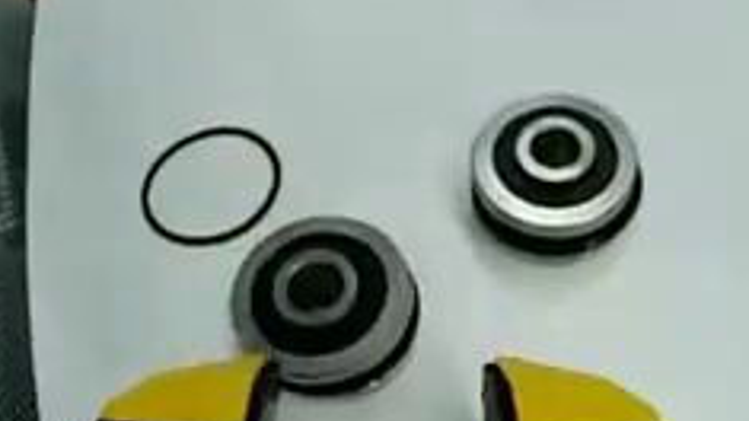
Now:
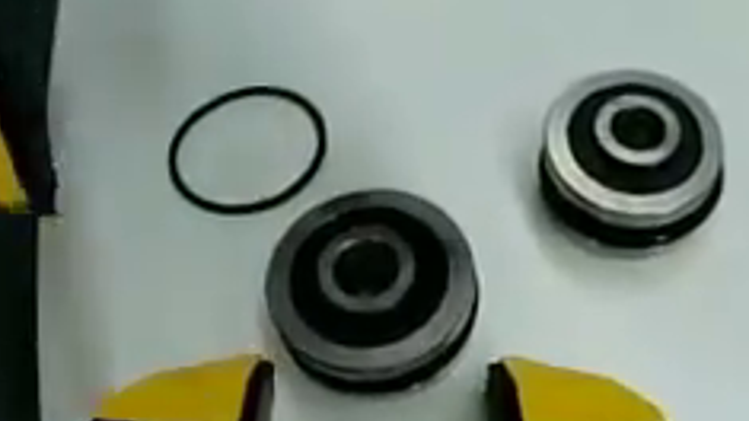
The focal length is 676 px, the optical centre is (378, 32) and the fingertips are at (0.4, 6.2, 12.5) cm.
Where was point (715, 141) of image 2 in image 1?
[630, 154]
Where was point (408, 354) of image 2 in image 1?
[354, 360]
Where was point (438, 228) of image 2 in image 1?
[377, 248]
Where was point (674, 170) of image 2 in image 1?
[590, 184]
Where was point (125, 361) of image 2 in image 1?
[111, 381]
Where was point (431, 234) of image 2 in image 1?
[371, 254]
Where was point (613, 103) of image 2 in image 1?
[533, 126]
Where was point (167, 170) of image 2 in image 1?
[140, 208]
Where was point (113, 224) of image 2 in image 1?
[91, 260]
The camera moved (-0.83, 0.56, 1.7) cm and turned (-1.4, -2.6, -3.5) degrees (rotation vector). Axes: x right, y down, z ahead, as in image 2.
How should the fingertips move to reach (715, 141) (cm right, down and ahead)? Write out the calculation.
In image 1: (630, 154)
Lens distortion: too large to triangulate
Estimated depth ≈ 13.8 cm
Right of the camera ≈ 7.6 cm
Down from the camera ≈ 2.5 cm
From the fingertips = (right, down, depth) − fingertips = (7.6, 2.5, 13.8) − (0.4, 6.2, 12.5) = (7.2, -3.7, 1.3) cm
Between the fingers? no
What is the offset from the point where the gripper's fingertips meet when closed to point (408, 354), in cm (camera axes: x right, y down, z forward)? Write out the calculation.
In image 1: (354, 360)
Lens distortion: too large to triangulate
Estimated depth ≈ 11.5 cm
Right of the camera ≈ 0.5 cm
Down from the camera ≈ 5.9 cm
From the fingertips = (right, down, depth) − fingertips = (0.5, 5.9, 11.5) − (0.4, 6.2, 12.5) = (0.1, -0.3, -1.0) cm
Between the fingers? yes
